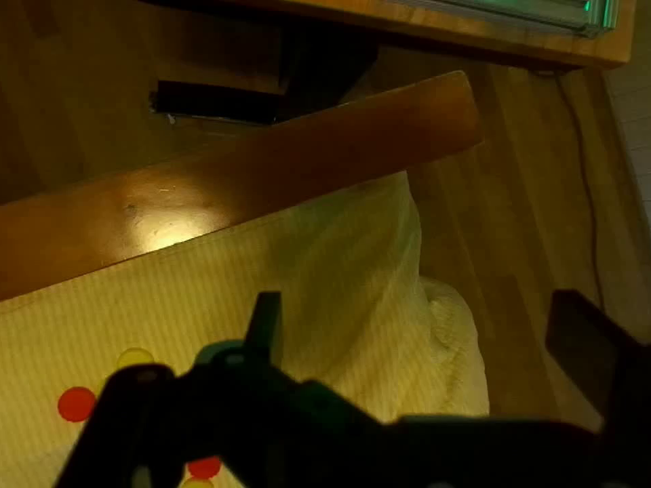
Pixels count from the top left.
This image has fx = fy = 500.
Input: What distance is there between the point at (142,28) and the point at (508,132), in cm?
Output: 99.2
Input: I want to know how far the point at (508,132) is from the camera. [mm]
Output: 1409
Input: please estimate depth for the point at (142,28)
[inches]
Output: 45.5
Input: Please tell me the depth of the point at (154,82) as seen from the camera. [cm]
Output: 116.3
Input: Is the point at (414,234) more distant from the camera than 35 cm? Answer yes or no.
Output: yes
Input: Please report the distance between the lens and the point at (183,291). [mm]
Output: 470
